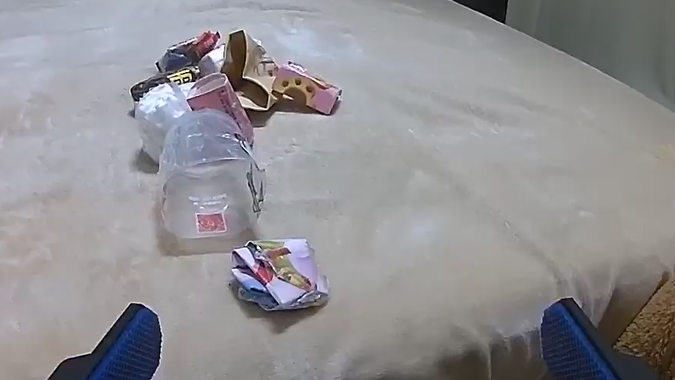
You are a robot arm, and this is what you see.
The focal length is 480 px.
Pushing the brown paper bag near 247,64 to the crumpled colourful wrapper near 280,273 moves it, in depth from the camera, closer
For the pink carton near 220,99 to be centred across the width of the image, it must move to the right.
The displacement taking the pink carton near 220,99 to the brown paper bag near 247,64, expressed in the camera's left/right, up/down and forward/back, is 0.5 cm right, 4.3 cm up and 6.7 cm forward.
